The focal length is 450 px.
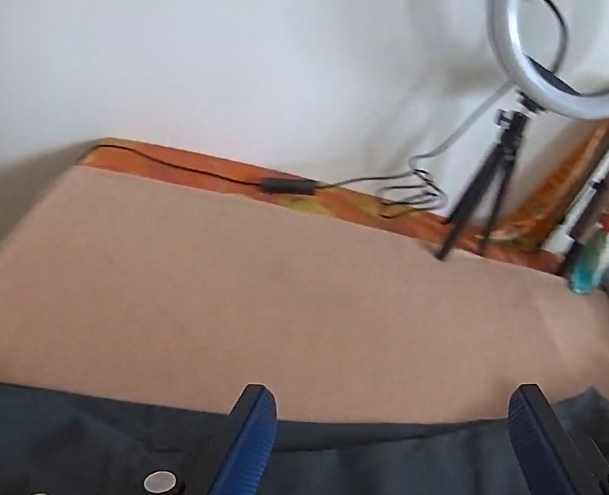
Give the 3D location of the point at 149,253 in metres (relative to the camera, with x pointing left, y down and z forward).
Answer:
(0.149, 0.004, 0.413)

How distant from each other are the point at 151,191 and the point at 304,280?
0.211m

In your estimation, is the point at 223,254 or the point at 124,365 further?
the point at 223,254

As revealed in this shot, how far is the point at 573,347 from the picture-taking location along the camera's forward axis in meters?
0.469

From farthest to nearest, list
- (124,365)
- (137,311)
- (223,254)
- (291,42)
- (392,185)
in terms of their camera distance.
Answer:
1. (392,185)
2. (291,42)
3. (223,254)
4. (137,311)
5. (124,365)

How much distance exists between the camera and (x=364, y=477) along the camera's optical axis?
0.272 metres

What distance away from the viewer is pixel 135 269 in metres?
0.390

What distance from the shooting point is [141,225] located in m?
0.442

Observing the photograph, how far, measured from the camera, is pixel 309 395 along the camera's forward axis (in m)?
0.327

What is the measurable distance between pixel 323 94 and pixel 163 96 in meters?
0.214

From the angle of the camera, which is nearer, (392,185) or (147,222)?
(147,222)

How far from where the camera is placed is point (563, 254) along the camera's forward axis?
0.600 meters

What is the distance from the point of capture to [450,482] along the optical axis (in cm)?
28.0

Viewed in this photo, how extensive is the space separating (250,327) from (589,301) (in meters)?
0.520

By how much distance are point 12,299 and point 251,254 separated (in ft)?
0.782

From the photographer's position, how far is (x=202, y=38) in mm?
518

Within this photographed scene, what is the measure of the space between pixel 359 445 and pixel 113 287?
0.789ft

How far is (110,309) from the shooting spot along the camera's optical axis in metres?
0.346

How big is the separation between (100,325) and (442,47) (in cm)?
49.2

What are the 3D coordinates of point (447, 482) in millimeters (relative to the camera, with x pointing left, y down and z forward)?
(-97, 170, 280)

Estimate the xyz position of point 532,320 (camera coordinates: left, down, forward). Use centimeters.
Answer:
(-27.5, 8.8, 49.2)

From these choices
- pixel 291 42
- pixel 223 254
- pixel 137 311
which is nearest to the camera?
pixel 137 311

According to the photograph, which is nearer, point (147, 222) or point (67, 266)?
point (67, 266)
